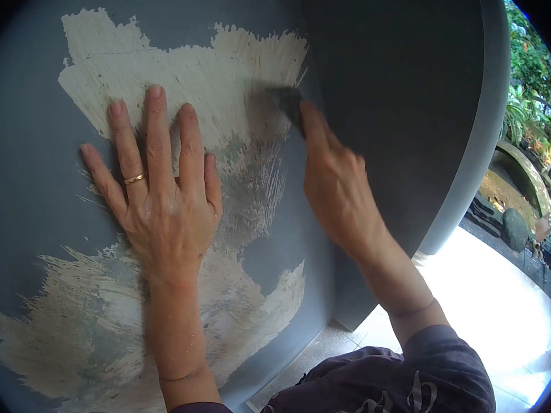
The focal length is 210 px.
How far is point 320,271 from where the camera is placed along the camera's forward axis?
0.59 m

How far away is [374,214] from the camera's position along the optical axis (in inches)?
7.49

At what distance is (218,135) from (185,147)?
5.8 cm

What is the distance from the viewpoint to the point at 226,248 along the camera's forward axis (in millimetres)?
263

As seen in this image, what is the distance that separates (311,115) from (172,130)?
5.33 inches

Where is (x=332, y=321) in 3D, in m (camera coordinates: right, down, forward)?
(0.449, 0.884, 1.423)

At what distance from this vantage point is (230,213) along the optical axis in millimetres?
243

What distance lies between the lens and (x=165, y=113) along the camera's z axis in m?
0.13

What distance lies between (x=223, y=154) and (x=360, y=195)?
13.7 cm

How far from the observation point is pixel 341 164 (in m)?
0.18

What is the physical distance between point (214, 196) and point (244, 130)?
76 millimetres

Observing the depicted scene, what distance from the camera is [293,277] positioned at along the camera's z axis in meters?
0.46

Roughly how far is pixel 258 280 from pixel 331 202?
0.23m

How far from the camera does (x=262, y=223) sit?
29.6 centimetres

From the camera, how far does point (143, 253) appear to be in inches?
6.05

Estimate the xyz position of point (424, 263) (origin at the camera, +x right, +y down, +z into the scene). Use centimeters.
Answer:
(120.8, 44.5, 135.4)

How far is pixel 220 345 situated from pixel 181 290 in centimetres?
29.4

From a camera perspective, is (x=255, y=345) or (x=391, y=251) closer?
(x=391, y=251)

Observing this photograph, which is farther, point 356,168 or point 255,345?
point 255,345

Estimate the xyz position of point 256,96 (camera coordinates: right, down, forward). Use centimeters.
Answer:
(-1.9, -11.4, 19.6)
